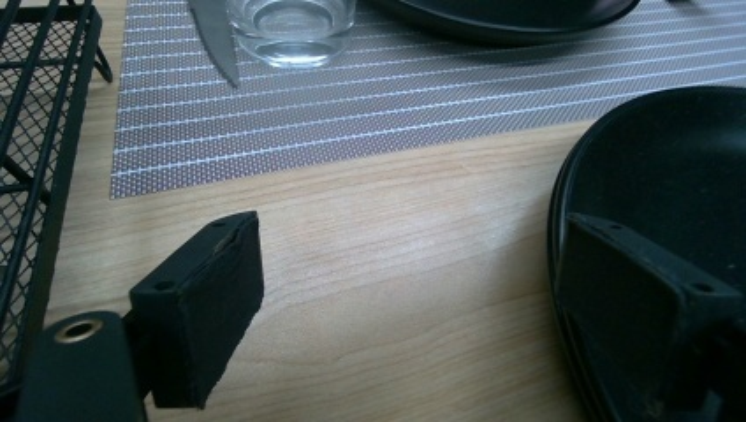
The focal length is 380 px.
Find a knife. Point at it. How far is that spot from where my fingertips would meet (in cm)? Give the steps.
Where the fingertips would meet: at (406, 236), depth: about 11.4 cm
Knife: at (220, 41), depth: about 20.7 cm
Forward = object depth - fingertip depth = 20.7 - 11.4 = 9.3 cm
Right of the fingertips: about -9.3 cm
Down from the fingertips: about -10.0 cm
Straight-line distance = sqrt(forward^2 + right^2 + down^2) = sqrt(9.3^2 + (-9.3)^2 + (-10.0)^2) = 16.5 cm
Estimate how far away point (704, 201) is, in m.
0.156
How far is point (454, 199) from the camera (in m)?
0.165
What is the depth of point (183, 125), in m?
0.173
